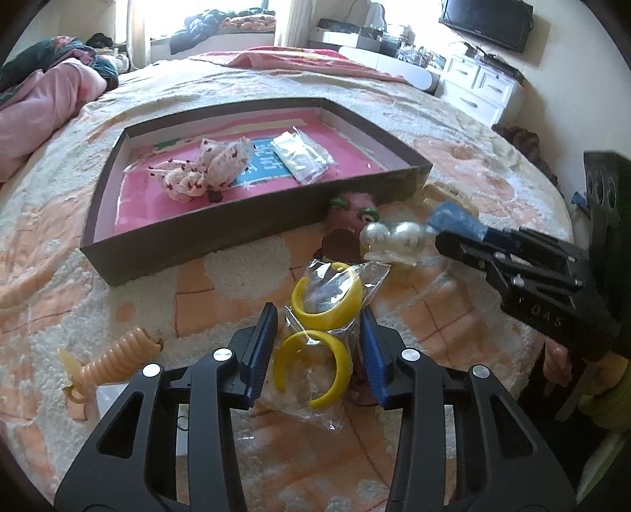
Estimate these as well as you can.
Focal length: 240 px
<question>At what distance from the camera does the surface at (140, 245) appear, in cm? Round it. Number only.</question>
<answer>12</answer>
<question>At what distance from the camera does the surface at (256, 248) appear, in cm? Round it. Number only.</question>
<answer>16</answer>
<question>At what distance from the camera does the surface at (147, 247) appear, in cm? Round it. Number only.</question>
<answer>12</answer>
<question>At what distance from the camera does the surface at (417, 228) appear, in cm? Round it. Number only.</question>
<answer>15</answer>
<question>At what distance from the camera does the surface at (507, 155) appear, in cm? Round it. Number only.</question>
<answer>49</answer>
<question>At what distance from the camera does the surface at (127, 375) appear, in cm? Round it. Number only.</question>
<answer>8</answer>
